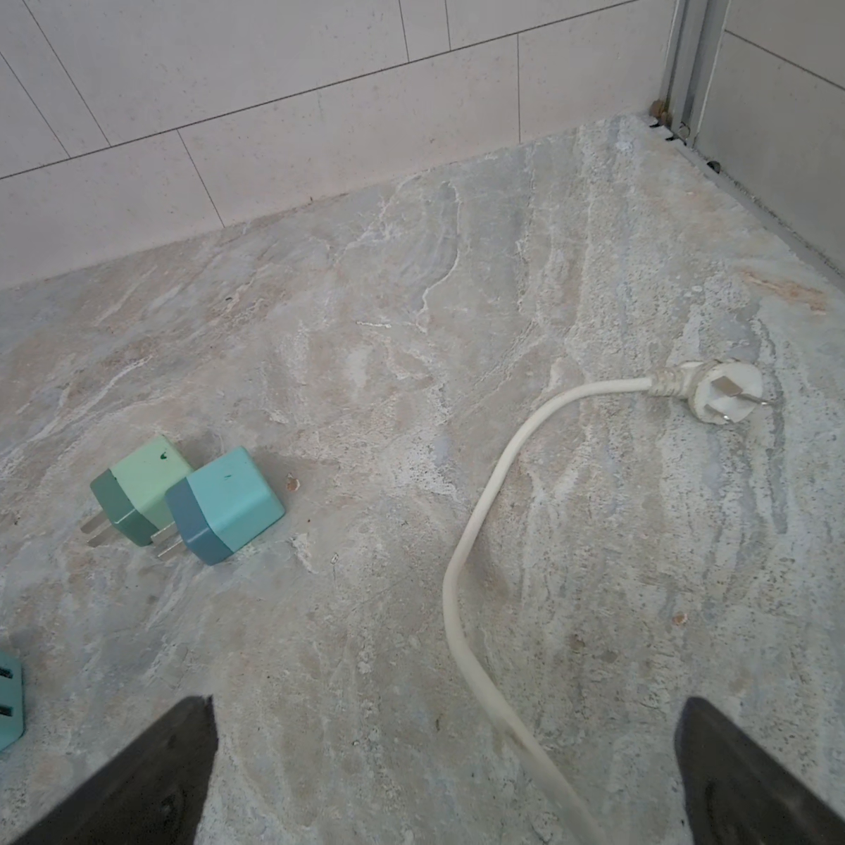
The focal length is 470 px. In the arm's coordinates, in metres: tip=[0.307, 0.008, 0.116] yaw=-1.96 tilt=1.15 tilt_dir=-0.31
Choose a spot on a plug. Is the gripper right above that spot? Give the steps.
Plug: pixel (224, 505)
Spot straight below the gripper: (479, 789)
Error right in the image ≈ -0.116 m
Error up in the image ≈ 0.110 m
Image right, in the arm's axes = (cos(yaw), sin(yaw)) = (cos(-1.96), sin(-1.96)) = (-0.379, -0.925)
Image up, in the arm's axes = (-sin(yaw), cos(yaw)) = (0.925, -0.379)
Move = error right × image right + error up × image up = -0.116 × (-0.379, -0.925) + 0.110 × (0.925, -0.379) = (0.146, 0.066) m
New position = tip + move = (0.307, 0.008) + (0.146, 0.066) = (0.453, 0.074) m
Length of the move = √(0.146² + 0.066²) = 0.160 m
Lined up (within 0.02 m)? 0.160 ≥ 0.02, so no
